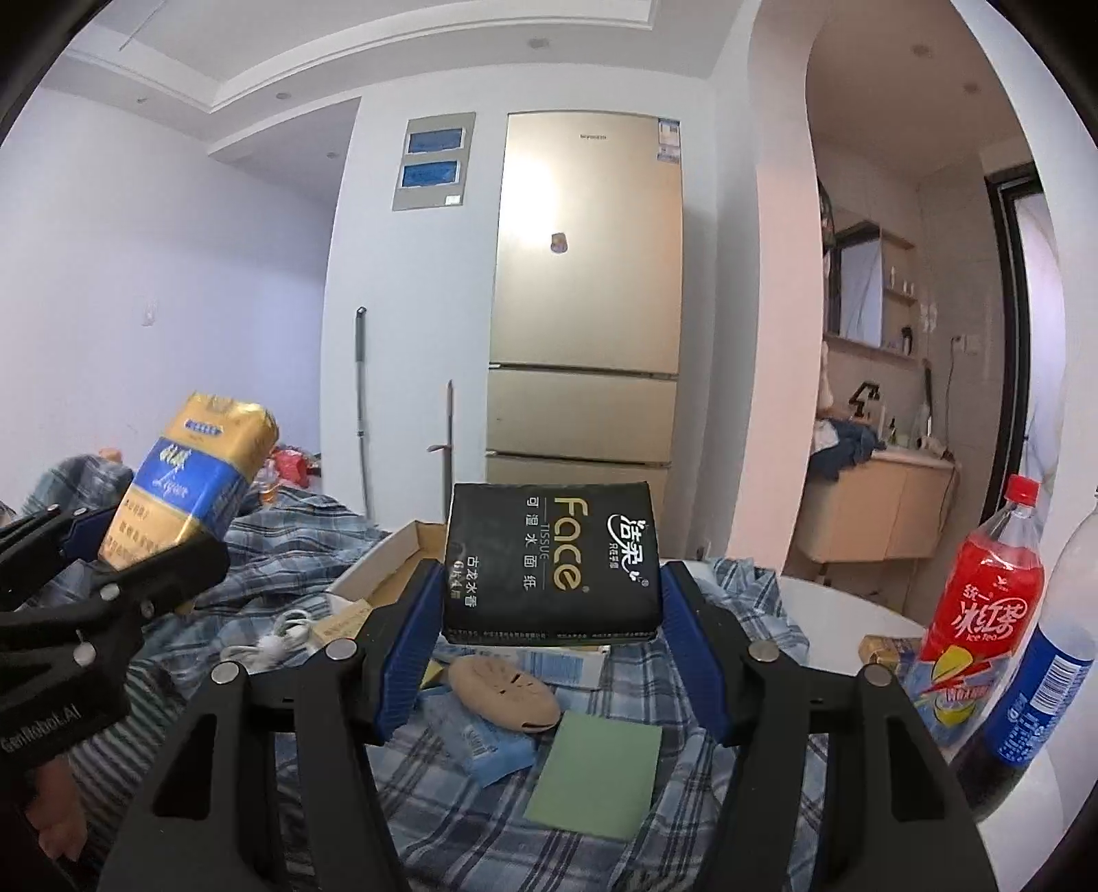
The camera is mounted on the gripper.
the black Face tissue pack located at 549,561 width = 6.0 centimetres.
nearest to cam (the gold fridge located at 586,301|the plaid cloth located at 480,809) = The plaid cloth.
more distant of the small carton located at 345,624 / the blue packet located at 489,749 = The small carton.
